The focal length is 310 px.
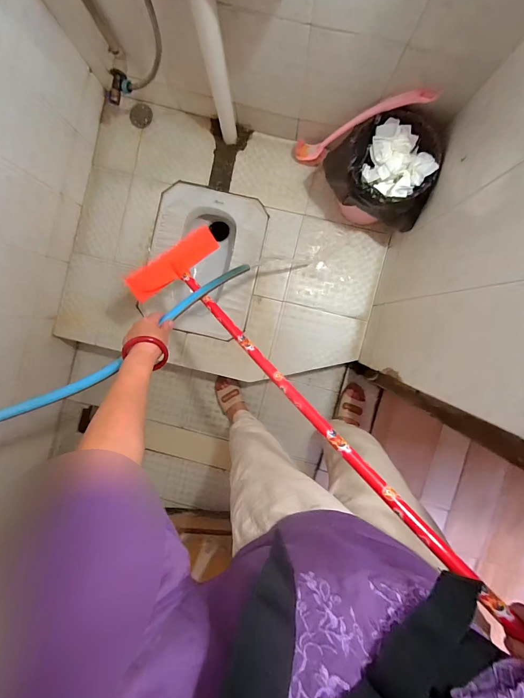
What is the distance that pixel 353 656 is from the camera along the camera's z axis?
0.23 m

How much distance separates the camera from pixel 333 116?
0.86m

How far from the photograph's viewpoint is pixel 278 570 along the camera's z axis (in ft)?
0.74

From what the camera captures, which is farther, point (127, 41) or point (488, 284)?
point (127, 41)

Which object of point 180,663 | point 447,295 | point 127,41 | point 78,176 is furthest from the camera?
point 78,176

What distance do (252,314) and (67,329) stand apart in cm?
64.2

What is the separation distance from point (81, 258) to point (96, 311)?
18.1 centimetres

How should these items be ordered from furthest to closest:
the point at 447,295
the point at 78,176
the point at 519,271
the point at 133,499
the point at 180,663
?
1. the point at 133,499
2. the point at 78,176
3. the point at 447,295
4. the point at 519,271
5. the point at 180,663

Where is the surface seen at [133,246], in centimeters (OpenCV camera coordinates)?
(-43.9, -35.3, 104.9)

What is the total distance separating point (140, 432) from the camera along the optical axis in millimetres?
436

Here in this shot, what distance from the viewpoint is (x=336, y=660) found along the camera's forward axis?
0.724ft

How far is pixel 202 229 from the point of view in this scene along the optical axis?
75.2 centimetres

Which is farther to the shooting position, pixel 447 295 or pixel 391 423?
pixel 391 423

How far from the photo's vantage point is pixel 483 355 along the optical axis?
0.48 metres

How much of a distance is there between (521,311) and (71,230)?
3.894 feet

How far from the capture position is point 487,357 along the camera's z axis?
1.536 feet

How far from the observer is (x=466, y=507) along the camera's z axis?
123.7cm

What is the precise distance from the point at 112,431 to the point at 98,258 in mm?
835

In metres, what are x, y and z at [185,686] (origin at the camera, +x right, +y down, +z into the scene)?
(-0.043, 0.189, 0.186)

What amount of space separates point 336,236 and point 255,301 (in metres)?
0.36

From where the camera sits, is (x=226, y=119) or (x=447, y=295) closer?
(x=447, y=295)

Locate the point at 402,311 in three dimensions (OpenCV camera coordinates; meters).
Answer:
(0.356, -0.098, 0.800)

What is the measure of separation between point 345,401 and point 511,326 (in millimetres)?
774
